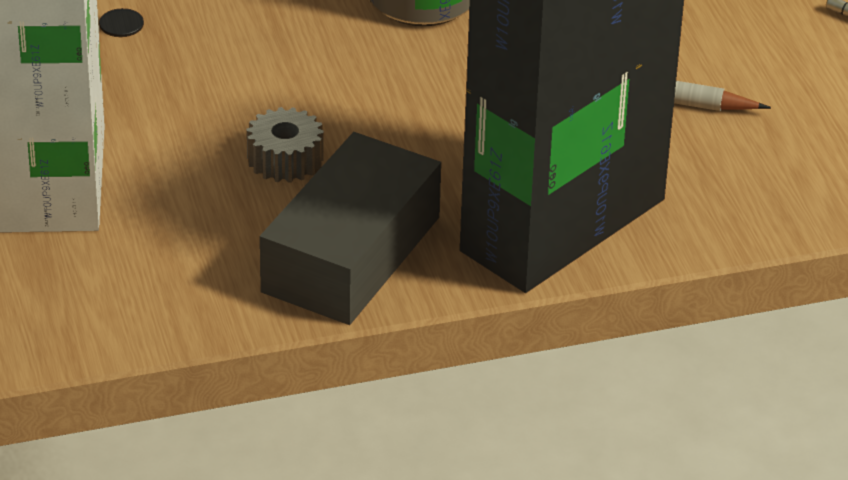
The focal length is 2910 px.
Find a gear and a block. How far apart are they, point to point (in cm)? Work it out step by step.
Gear: at (285, 144), depth ≈ 128.2 cm
Block: at (350, 227), depth ≈ 121.6 cm
Gap across the image ≈ 4.8 cm
Depth gap = 128.2 - 121.6 = 6.6 cm
Distance = sqrt(gap across the image^2 + depth gap^2) = sqrt(4.8^2 + 6.6^2) = 8.2 cm
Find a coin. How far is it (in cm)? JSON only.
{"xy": [121, 22], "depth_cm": 137.3}
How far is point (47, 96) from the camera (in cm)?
121.0
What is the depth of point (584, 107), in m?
1.20
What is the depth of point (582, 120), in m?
1.20
